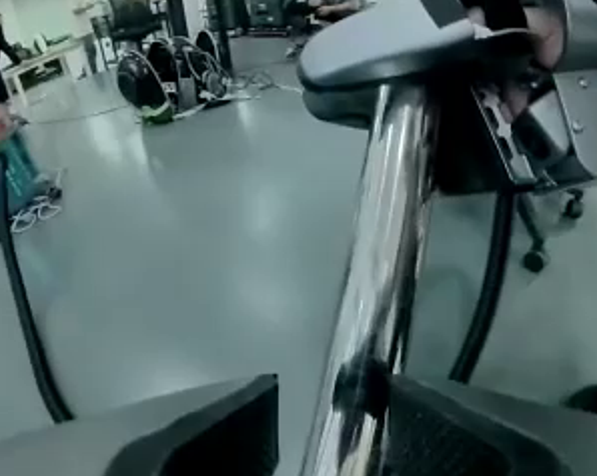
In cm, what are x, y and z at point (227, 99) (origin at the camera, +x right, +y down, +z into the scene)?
(-44.6, -84.6, 174.8)

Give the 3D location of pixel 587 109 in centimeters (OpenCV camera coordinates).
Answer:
(12.6, -5.8, 9.2)

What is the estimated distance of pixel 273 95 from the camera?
1.818 m

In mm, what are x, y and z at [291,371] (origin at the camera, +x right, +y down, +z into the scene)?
(-18, 269, 585)

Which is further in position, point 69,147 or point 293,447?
point 69,147

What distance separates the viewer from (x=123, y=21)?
108.74 inches

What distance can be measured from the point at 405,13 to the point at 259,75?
2.434 meters

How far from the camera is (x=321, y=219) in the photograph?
0.904 m

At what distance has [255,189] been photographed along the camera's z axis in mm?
1057

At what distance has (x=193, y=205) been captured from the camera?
3.344 ft

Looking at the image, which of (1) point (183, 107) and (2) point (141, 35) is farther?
(2) point (141, 35)

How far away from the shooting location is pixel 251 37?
3931 millimetres

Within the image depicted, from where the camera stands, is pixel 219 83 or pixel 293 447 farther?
pixel 219 83

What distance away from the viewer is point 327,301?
698 millimetres

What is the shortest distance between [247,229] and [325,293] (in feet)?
1.091

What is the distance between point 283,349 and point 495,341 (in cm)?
46.3

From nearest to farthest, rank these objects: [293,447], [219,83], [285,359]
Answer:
[293,447], [285,359], [219,83]

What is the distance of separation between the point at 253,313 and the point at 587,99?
2.259ft

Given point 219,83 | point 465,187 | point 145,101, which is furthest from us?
point 219,83

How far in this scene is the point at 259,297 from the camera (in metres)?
0.725

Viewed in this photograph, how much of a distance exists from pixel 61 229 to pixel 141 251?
437mm

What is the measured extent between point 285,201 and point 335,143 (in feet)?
1.465

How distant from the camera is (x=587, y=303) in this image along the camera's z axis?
0.576 meters
